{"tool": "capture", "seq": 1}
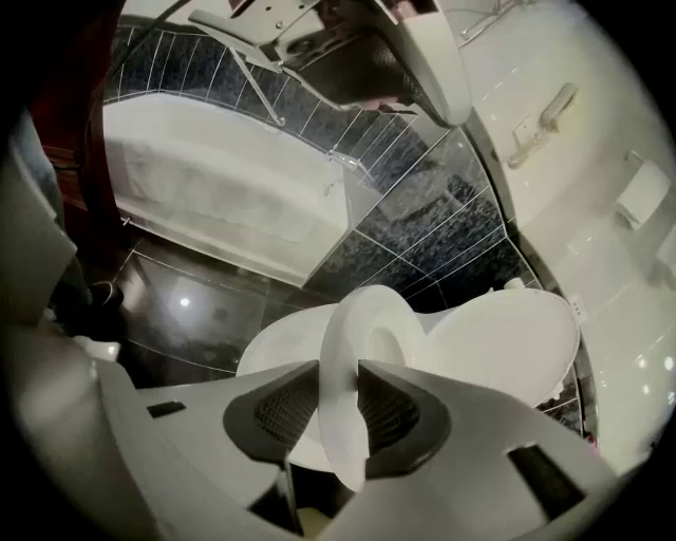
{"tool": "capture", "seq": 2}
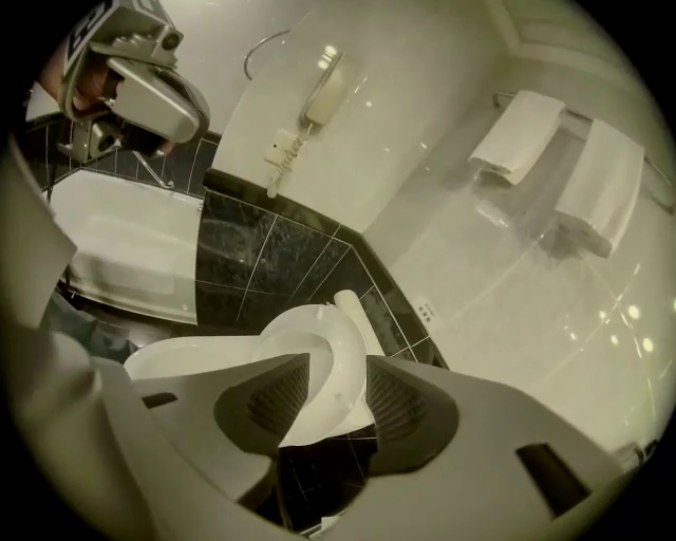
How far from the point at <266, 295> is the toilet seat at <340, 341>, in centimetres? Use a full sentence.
The estimated distance from the point at <266, 295> to the toilet seat at <340, 341> is 55.2 cm.
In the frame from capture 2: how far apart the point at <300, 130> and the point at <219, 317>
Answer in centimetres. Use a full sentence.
The distance from the point at <300, 130> to the point at <219, 317> is 95.0 cm.
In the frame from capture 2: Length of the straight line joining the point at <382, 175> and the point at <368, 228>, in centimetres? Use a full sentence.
Taking depth into account, the point at <382, 175> and the point at <368, 228> are 21.1 cm apart.
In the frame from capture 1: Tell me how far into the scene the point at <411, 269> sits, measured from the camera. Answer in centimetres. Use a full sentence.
Along the camera's viewing axis, the point at <411, 269> is 68.4 cm out.
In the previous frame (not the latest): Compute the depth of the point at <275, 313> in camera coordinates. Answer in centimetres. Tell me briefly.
The depth at the point at <275, 313> is 64.1 cm.
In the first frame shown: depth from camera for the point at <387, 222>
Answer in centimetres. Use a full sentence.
Along the camera's viewing axis, the point at <387, 222> is 48.0 cm out.
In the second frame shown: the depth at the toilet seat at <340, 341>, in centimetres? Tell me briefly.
The depth at the toilet seat at <340, 341> is 34.1 cm.
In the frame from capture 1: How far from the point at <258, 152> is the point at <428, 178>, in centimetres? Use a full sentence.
Between the point at <428, 178> and the point at <258, 152>, the distance is 67.9 cm.
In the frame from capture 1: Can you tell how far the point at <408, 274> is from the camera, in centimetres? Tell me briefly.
The point at <408, 274> sits 71.2 cm from the camera.
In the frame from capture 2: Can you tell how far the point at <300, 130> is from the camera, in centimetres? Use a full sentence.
The image puts the point at <300, 130> at a depth of 32.9 cm.
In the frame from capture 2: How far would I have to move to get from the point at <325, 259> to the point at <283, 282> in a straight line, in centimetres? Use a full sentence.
The point at <325, 259> and the point at <283, 282> are 22.5 cm apart.
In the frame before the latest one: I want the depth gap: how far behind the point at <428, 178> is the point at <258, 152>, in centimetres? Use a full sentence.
Measured from the camera, the point at <258, 152> sits behind the point at <428, 178> by 19.3 cm.
